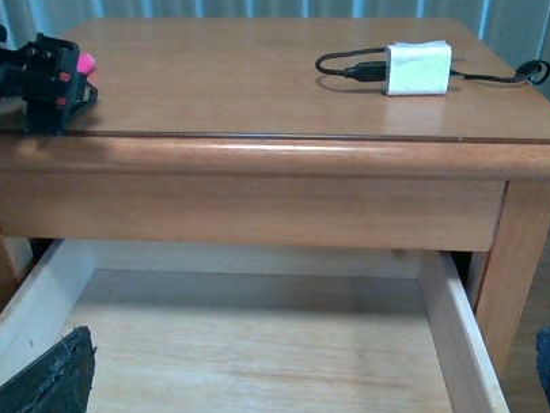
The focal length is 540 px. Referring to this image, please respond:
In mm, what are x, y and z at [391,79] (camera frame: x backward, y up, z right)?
(-420, 98, 90)

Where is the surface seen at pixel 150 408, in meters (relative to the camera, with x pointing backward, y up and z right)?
(-0.407, -0.155, -0.096)

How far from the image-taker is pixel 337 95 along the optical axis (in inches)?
16.89

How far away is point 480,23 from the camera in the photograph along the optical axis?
136.7 centimetres

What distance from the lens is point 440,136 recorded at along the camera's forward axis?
0.357 m

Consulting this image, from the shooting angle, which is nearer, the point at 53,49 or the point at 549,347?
the point at 549,347

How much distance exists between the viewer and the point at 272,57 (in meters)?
0.530

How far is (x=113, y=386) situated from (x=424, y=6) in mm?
1233

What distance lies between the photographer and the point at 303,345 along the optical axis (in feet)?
1.507

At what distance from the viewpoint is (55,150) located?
0.362 m

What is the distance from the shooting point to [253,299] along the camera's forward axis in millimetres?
510

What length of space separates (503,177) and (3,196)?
0.353 metres

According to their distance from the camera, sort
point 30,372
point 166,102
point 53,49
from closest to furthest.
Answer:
point 30,372 → point 53,49 → point 166,102

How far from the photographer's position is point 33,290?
1.398ft

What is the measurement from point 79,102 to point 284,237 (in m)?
0.174

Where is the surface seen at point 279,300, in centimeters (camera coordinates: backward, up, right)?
(-50.8, -8.9, 0.4)

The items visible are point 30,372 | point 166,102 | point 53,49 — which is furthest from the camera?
point 166,102

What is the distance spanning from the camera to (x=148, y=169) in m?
0.365

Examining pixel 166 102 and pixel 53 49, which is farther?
pixel 166 102

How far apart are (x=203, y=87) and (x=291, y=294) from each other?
0.681ft

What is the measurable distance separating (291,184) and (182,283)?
0.208 meters

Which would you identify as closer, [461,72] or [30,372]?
[30,372]

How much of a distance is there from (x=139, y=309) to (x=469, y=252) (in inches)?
11.61
